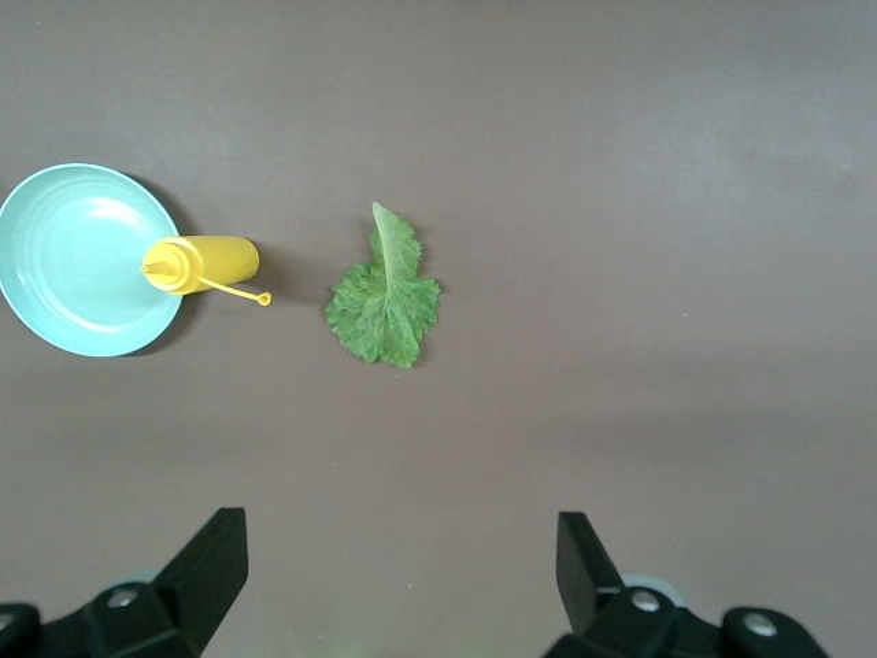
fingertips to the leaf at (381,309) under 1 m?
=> yes
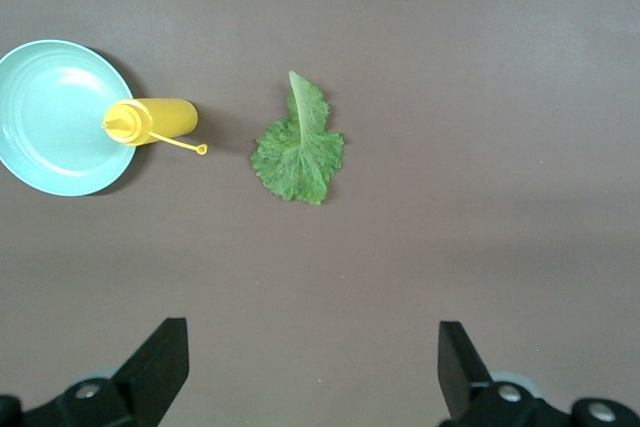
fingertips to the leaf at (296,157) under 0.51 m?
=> yes
